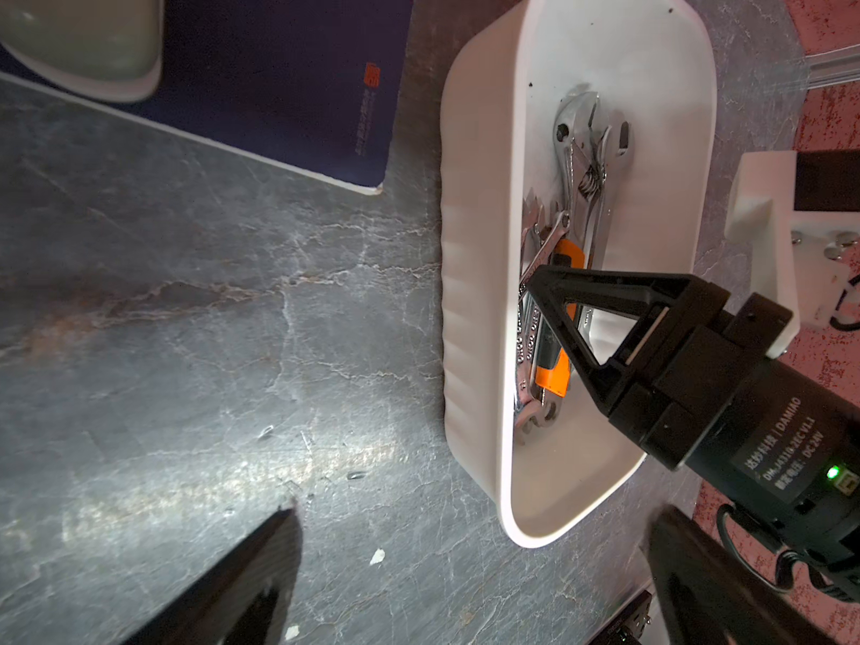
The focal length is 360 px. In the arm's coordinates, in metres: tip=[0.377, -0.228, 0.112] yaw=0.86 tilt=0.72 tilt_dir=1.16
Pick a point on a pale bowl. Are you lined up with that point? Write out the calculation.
Pale bowl: pixel (85, 44)
Spot straight below the gripper: (337, 389)
Gap right in the image ≈ -0.056 m
Gap up in the image ≈ 0.105 m
Image right, in the arm's axes = (cos(yaw), sin(yaw)) = (cos(0.86), sin(0.86)) = (0.652, 0.758)
Image up, in the arm's axes = (-sin(yaw), cos(yaw)) = (-0.758, 0.652)
Move = gap right * image right + gap up * image up = -0.056 * (0.652, 0.758) + 0.105 * (-0.758, 0.652) = (-0.116, 0.026) m
Goal = tip + move = (0.377, -0.228) + (-0.116, 0.026) = (0.261, -0.202) m
Distance to move = sqrt((-0.116)^2 + 0.026^2) = 0.119 m
Lined up (within 0.02 m)? 0.119 >= 0.02, so no
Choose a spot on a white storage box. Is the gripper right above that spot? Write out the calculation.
White storage box: pixel (465, 280)
Spot straight below the gripper: (337, 389)
Gap right in the image ≈ 0.050 m
Gap up in the image ≈ 0.047 m
Image right, in the arm's axes = (cos(yaw), sin(yaw)) = (cos(0.86), sin(0.86)) = (0.652, 0.758)
Image up, in the arm's axes = (-sin(yaw), cos(yaw)) = (-0.758, 0.652)
Move = gap right * image right + gap up * image up = 0.050 * (0.652, 0.758) + 0.047 * (-0.758, 0.652) = (-0.003, 0.069) m
Goal = tip + move = (0.377, -0.228) + (-0.003, 0.069) = (0.374, -0.159) m
Distance to move = sqrt((-0.003)^2 + 0.069^2) = 0.069 m
Lined up (within 0.02 m)? 0.069 >= 0.02, so no
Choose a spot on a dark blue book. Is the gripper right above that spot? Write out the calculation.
Dark blue book: pixel (274, 84)
Spot straight below the gripper: (337, 389)
Gap right in the image ≈ -0.013 m
Gap up in the image ≈ 0.114 m
Image right, in the arm's axes = (cos(yaw), sin(yaw)) = (cos(0.86), sin(0.86)) = (0.652, 0.758)
Image up, in the arm's axes = (-sin(yaw), cos(yaw)) = (-0.758, 0.652)
Move = gap right * image right + gap up * image up = -0.013 * (0.652, 0.758) + 0.114 * (-0.758, 0.652) = (-0.095, 0.064) m
Goal = tip + move = (0.377, -0.228) + (-0.095, 0.064) = (0.282, -0.164) m
Distance to move = sqrt((-0.095)^2 + 0.064^2) = 0.115 m
Lined up (within 0.02 m)? 0.115 >= 0.02, so no
